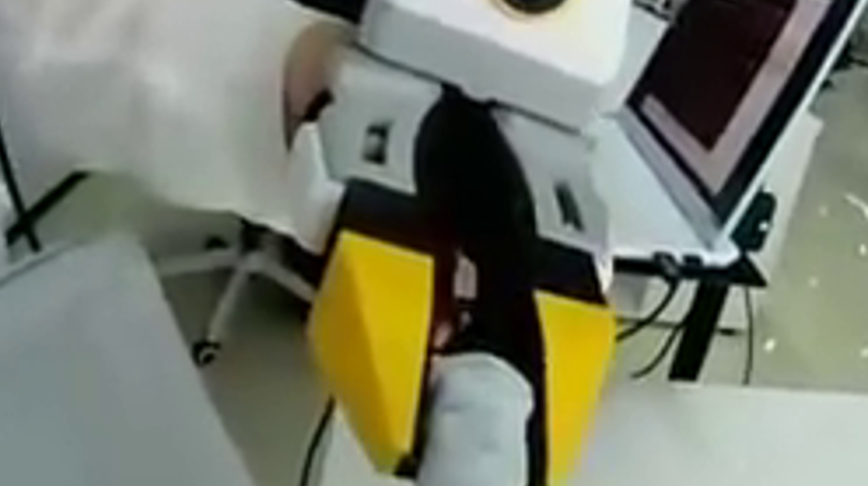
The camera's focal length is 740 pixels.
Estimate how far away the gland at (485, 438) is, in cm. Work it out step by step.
Actual span ≈ 1.8 cm
Opposite edges: (428, 434), (526, 441)
Span in the image = √((526 − 428)² + (441 − 434)²) = 98 px
Depth = focal length × actual span ÷ span in the image = 740 × 1.8 ÷ 98 = 13.6 cm
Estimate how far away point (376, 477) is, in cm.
48.9
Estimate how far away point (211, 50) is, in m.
0.27
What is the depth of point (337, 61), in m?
0.21
